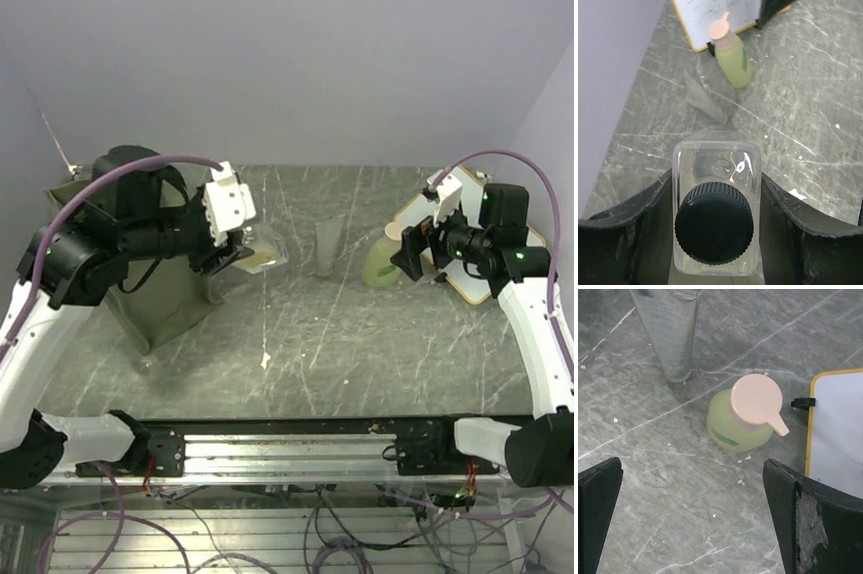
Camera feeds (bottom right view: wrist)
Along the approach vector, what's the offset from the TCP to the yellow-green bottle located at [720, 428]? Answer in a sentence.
Ignoring sideways offset, the yellow-green bottle located at [720, 428] is ahead of the fingertips along the gripper's axis by 10 centimeters.
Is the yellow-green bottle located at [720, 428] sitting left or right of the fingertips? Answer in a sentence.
In the photo, the yellow-green bottle located at [720, 428] is found to the right of the gripper.
